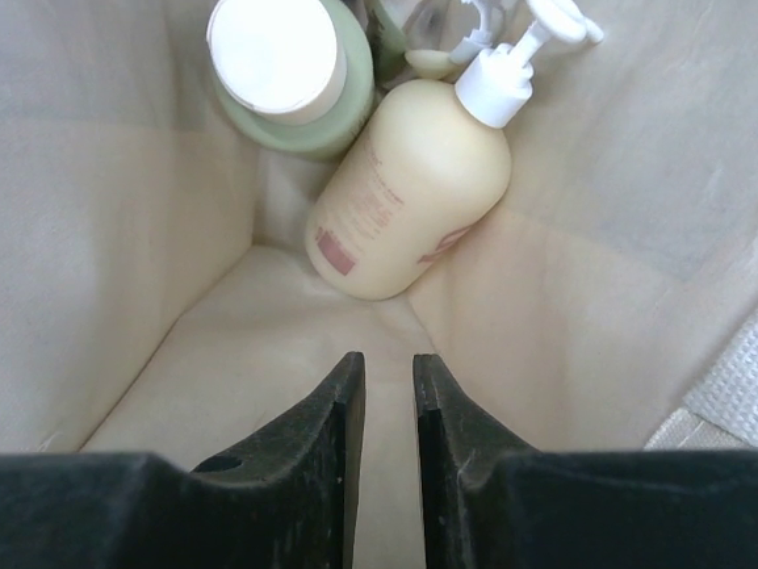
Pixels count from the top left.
The approach-axis offset between the TCP and the beige pump bottle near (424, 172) is 0.122 m.
The off-center distance of the beige pump bottle from the gripper centerline is 0.014 m right.
To be in line with the white cap near (272, 38), the fingertips should slide 0.043 m left.
Measured along the approach axis, the fingertips are short of the white cap near (272, 38) by 0.113 m.
